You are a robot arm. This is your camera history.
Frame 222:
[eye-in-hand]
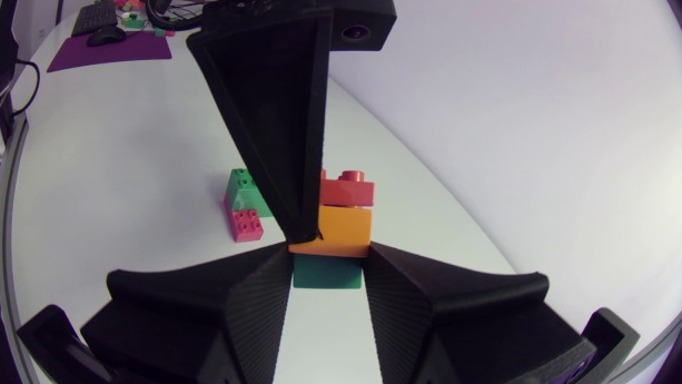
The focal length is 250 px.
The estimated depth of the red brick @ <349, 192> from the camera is 0.096 metres.
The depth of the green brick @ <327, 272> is 0.107 metres.
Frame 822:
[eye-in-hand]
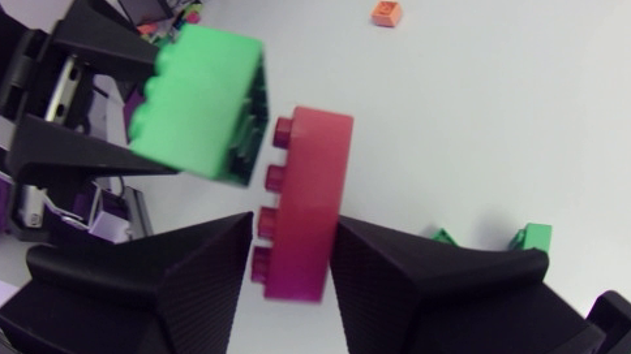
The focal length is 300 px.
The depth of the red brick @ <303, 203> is 0.100 metres.
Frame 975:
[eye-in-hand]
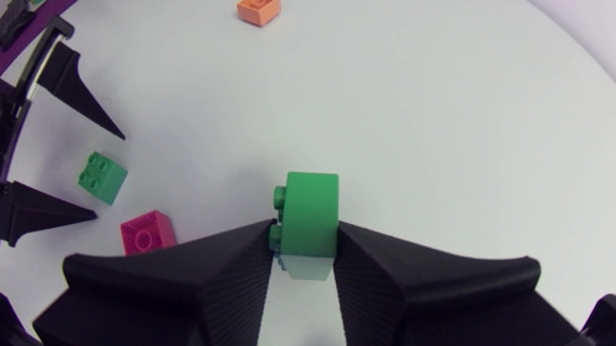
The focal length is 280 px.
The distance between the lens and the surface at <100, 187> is 0.171 metres.
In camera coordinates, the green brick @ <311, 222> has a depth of 0.110 metres.
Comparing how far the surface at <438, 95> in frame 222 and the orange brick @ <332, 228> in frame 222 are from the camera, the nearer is the orange brick @ <332, 228> in frame 222.
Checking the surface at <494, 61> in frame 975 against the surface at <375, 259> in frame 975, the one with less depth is the surface at <375, 259> in frame 975.
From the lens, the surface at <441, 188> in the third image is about 0.185 metres away.
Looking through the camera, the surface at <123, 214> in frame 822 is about 0.427 metres away.
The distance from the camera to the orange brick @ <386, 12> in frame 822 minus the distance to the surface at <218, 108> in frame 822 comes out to 0.257 metres.
